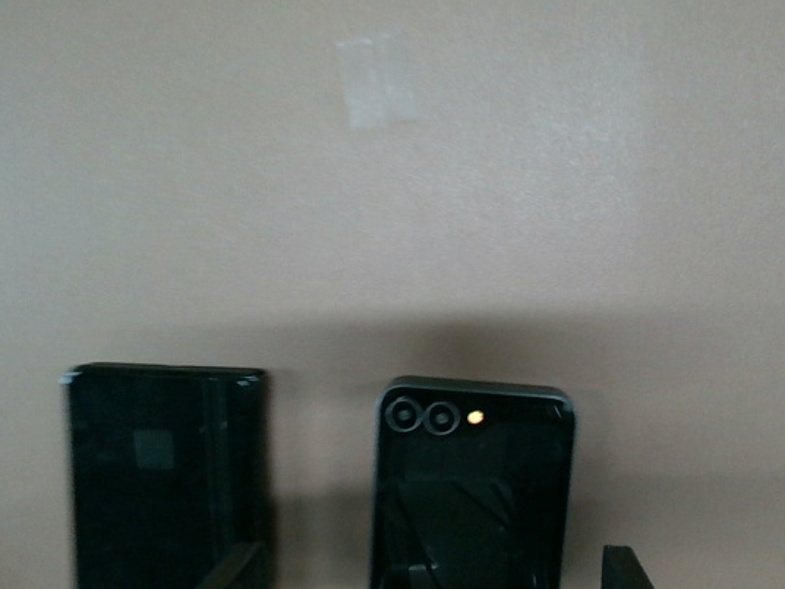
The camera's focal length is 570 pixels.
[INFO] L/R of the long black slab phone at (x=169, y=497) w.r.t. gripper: Left
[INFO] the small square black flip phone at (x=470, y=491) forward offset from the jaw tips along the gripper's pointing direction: 3.8 centimeters
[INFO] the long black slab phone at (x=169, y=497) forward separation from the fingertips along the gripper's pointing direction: 4.5 centimeters
